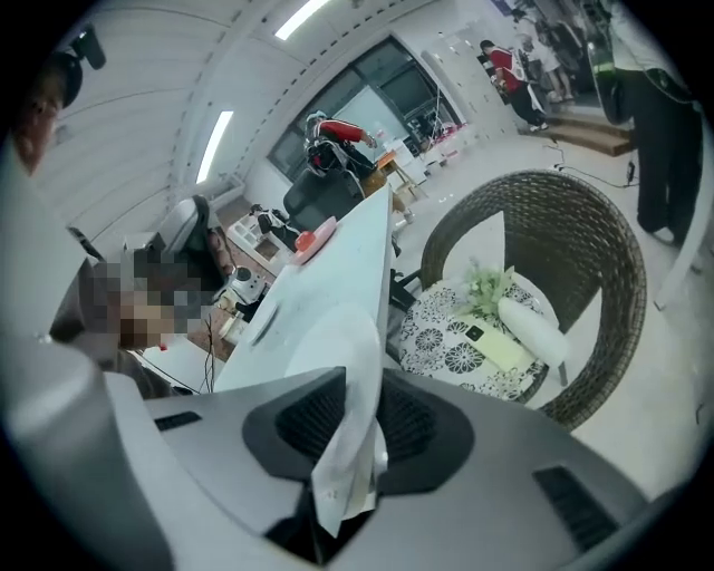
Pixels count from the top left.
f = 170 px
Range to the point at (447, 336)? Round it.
The depth of the point at (447, 336) is 44 centimeters.

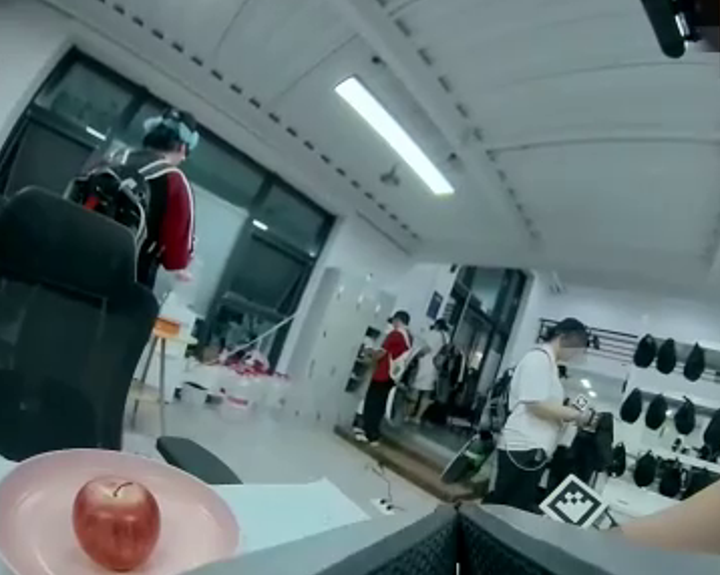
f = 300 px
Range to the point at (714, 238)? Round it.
The depth of the point at (714, 238) is 152 centimeters.

